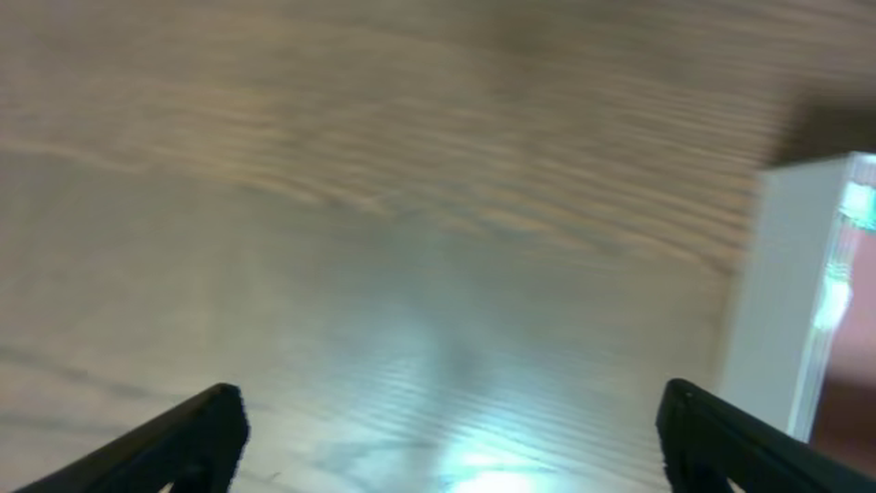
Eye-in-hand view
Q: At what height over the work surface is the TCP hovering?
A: 265 mm.
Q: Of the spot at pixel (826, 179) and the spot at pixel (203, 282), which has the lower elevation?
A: The spot at pixel (203, 282).
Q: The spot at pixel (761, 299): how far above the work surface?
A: 16 mm.
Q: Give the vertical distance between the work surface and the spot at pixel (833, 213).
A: 64 mm.
